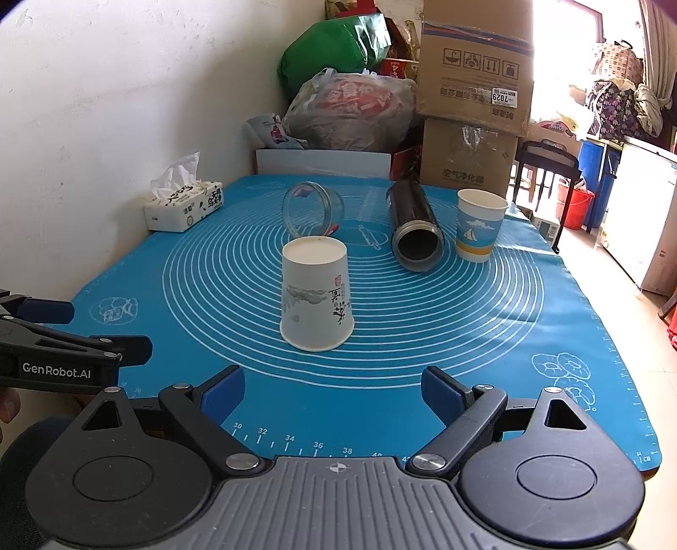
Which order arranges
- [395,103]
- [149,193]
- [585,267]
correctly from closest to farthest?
1. [149,193]
2. [395,103]
3. [585,267]

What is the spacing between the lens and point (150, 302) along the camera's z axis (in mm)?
307

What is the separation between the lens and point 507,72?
46.5 centimetres

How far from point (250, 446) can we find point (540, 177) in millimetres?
2175

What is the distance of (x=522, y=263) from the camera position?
397 mm

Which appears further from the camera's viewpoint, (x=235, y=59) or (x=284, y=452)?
(x=235, y=59)

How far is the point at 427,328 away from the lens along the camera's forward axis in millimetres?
285

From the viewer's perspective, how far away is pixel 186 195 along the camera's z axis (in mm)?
453

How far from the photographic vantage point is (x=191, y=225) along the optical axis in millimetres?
474

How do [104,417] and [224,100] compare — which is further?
[224,100]

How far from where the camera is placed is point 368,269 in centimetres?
36.9

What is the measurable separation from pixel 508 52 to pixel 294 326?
0.679 m

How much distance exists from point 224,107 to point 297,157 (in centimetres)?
22.5

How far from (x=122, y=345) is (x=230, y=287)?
195mm

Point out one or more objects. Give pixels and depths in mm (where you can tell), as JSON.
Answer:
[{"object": "blue mat", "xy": [423, 321], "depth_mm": 293}, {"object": "blue-and-white paper cup", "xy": [480, 224], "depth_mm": 355}, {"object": "black flask", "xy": [415, 224], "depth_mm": 337}, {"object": "tissue box", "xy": [182, 205], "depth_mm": 439}, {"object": "clear glass", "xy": [312, 207]}]

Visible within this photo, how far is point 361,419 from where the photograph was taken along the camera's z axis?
0.670 ft

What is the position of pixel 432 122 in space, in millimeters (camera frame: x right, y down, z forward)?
(222, -418, 659)

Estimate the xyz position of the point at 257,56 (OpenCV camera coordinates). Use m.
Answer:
(-0.227, -0.648, 0.650)
